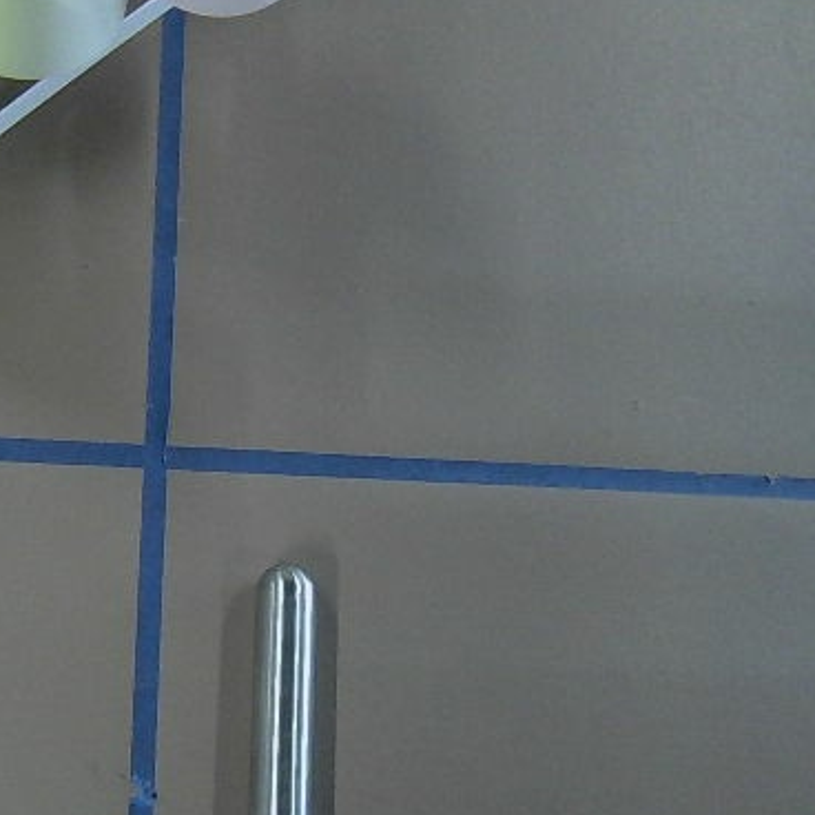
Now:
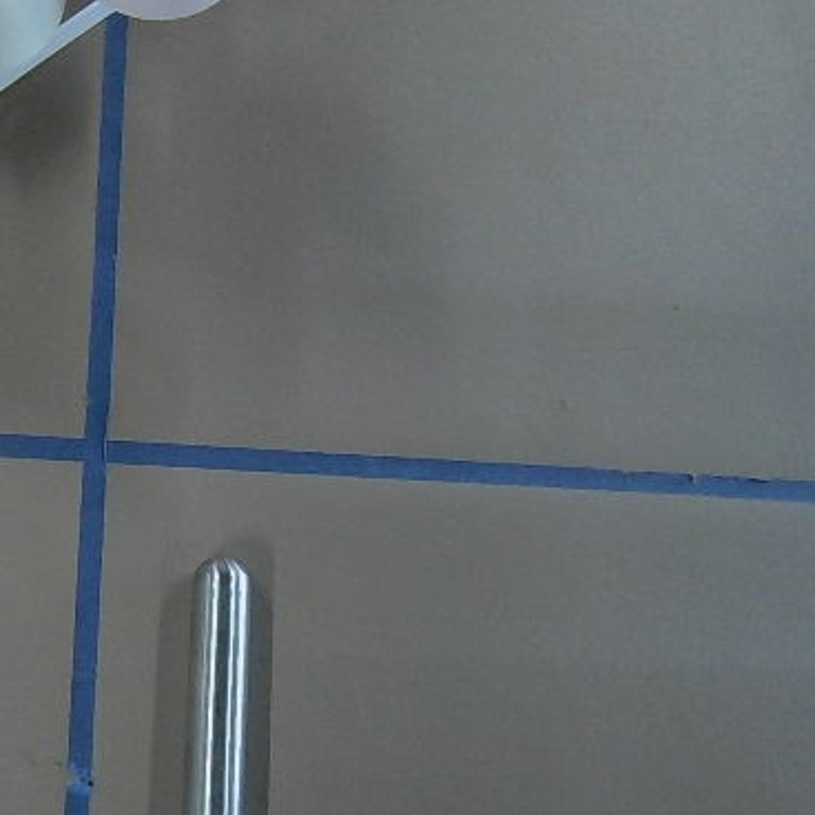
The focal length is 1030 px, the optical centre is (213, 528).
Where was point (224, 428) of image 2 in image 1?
[286, 433]
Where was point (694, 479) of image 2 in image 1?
[771, 481]
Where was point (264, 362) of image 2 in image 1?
[326, 364]
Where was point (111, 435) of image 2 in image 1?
[172, 440]
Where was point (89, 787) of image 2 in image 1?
[153, 799]
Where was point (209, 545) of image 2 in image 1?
[273, 553]
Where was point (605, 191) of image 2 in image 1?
[677, 184]
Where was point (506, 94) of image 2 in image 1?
[573, 85]
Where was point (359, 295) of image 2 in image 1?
[424, 295]
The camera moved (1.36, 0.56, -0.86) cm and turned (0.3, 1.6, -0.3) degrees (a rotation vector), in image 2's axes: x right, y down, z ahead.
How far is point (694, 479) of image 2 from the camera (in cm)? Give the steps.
In image 1: (771, 481)
Lens distortion: small
Without the rotation = (771, 481) rotated by (-0.3, -1.6, 0.3) degrees = (734, 490)
Shift in x = 734 - 694 = 40 px
Pixels from centre = 734 - 213 = 521 px
Depth = (focal length × move right - pixels from centre × move ahead) / shift = (1030 × 1.36 - 521 × (-0.86)) / 40 = (1400.8 - (-448.06)) / 40 = 1848.86 / 40 = 46.2 cm
